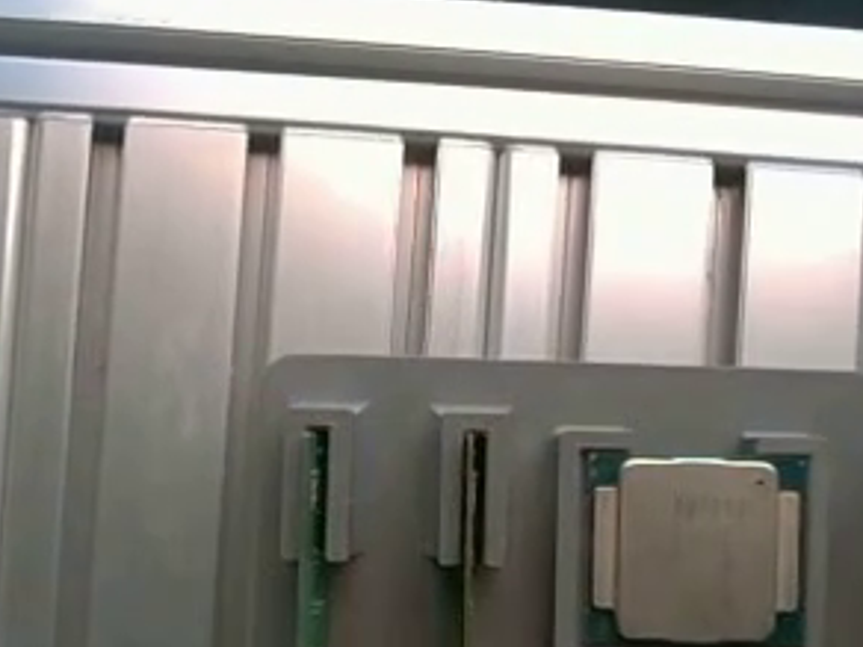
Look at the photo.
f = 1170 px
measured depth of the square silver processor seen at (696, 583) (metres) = 0.275
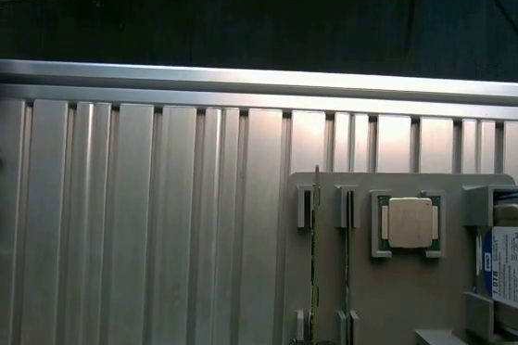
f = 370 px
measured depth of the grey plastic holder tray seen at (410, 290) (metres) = 0.328
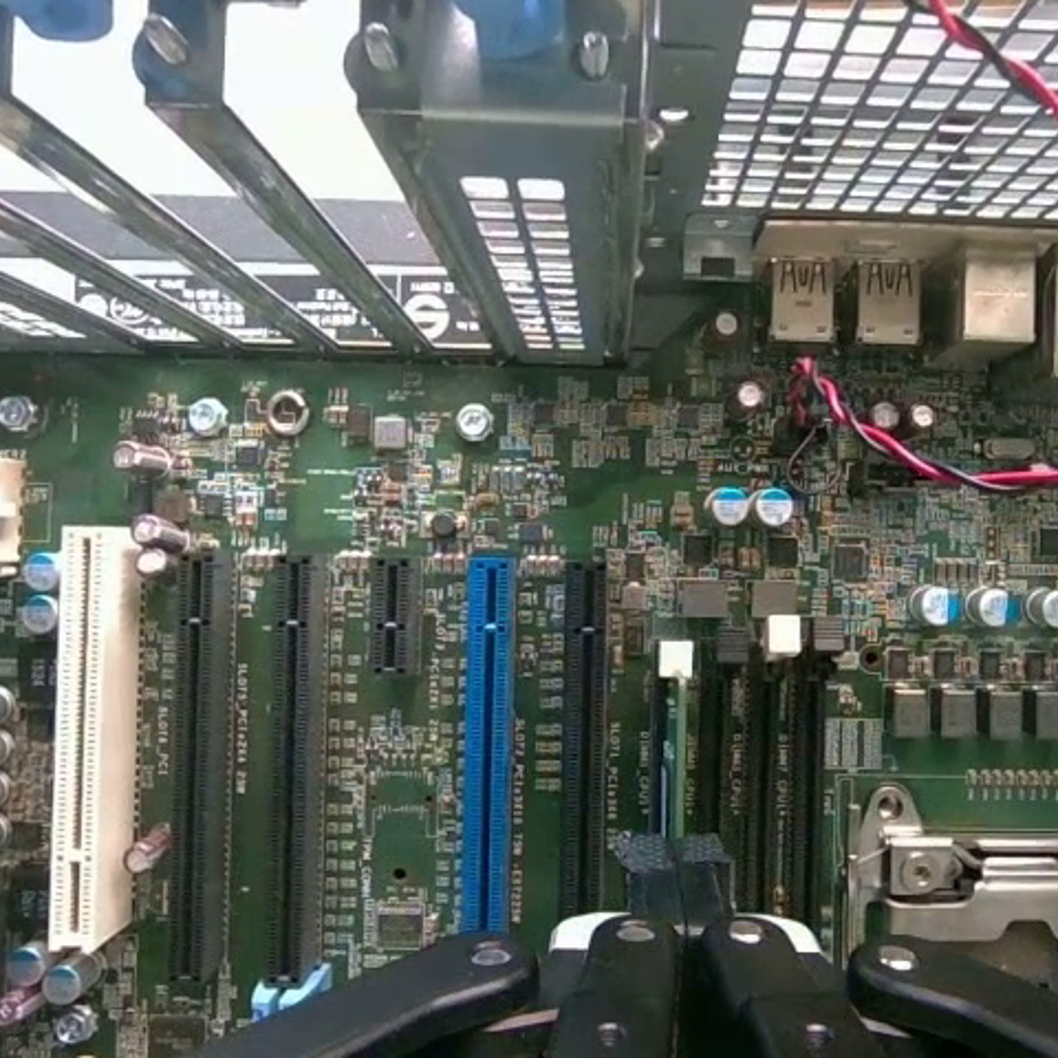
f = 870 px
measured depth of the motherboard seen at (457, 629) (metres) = 0.191
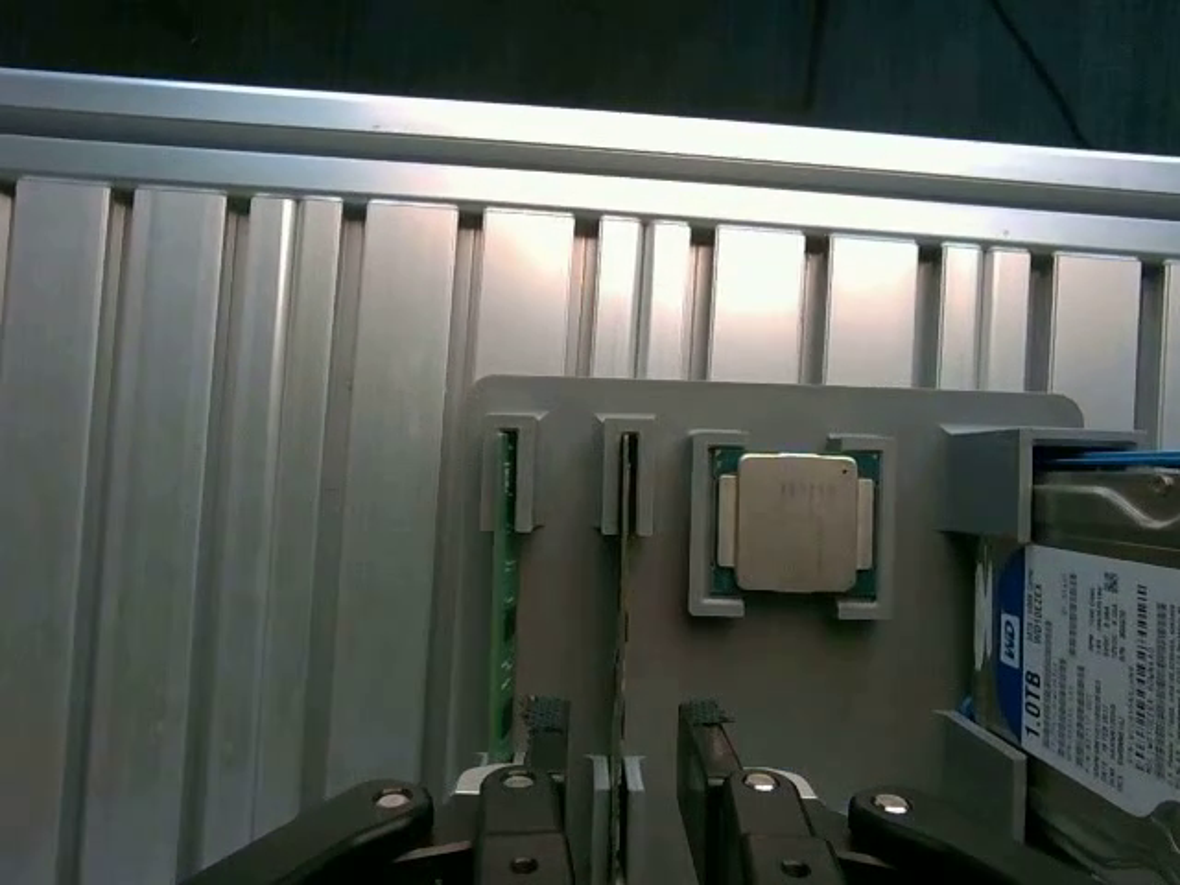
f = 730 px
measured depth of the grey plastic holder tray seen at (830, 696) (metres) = 0.240
